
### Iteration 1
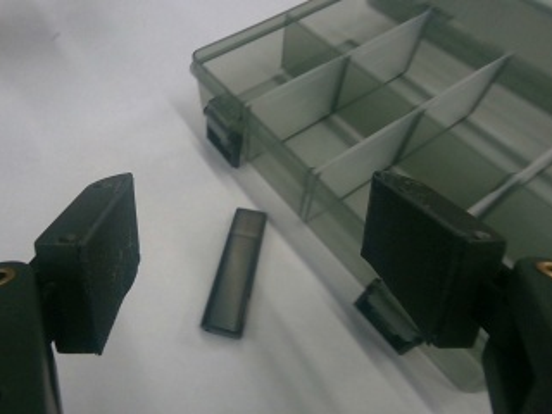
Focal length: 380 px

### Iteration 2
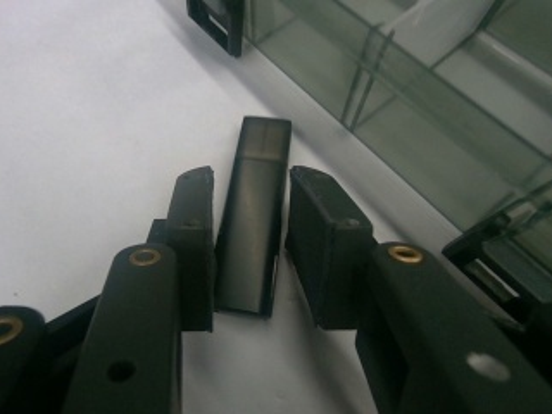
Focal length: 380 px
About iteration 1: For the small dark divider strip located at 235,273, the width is 1.6 cm.
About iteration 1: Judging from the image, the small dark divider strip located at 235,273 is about 6.0 cm long.
